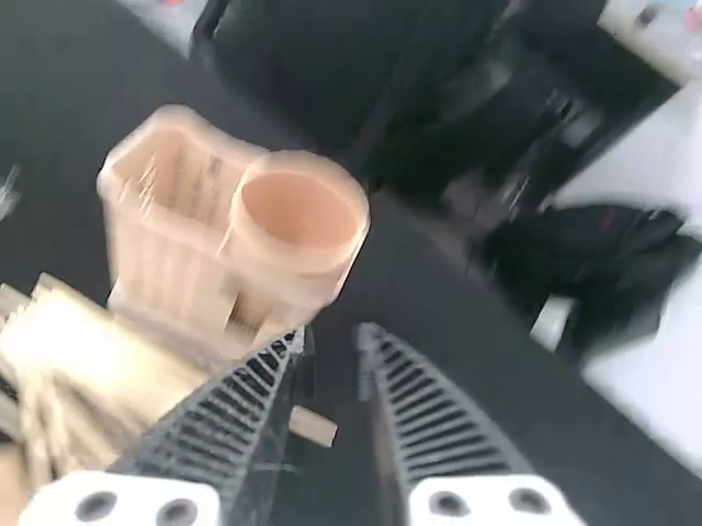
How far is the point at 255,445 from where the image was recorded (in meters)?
0.090

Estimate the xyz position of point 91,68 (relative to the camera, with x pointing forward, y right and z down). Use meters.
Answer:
(0.504, -0.255, -0.189)

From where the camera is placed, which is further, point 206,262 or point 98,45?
point 98,45

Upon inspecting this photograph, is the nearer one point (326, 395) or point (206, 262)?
point (206, 262)

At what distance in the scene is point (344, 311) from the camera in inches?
18.05

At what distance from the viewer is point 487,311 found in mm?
517

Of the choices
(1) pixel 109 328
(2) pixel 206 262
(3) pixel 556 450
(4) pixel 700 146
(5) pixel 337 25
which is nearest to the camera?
(2) pixel 206 262

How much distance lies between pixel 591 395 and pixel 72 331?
480mm

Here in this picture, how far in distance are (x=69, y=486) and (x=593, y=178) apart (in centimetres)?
138.0

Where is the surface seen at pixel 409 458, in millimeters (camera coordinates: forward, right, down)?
(88, 11, 35)

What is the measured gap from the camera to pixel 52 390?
1.125 feet

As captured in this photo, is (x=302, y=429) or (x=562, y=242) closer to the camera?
(x=302, y=429)

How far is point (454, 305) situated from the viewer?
50.6 centimetres

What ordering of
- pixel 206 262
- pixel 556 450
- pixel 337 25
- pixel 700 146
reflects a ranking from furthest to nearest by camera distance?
pixel 700 146
pixel 337 25
pixel 556 450
pixel 206 262

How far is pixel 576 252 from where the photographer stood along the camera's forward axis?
107.5 centimetres

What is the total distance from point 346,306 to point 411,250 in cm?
10.8

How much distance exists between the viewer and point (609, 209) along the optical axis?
108.4 cm

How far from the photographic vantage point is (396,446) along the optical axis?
0.090 metres

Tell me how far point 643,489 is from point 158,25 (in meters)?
0.699

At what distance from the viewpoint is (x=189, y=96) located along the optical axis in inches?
20.85

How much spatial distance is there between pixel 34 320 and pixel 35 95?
0.229 m

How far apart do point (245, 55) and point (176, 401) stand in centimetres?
56.1

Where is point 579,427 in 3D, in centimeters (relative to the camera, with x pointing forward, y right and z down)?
(48.2, 22.6, 16.5)
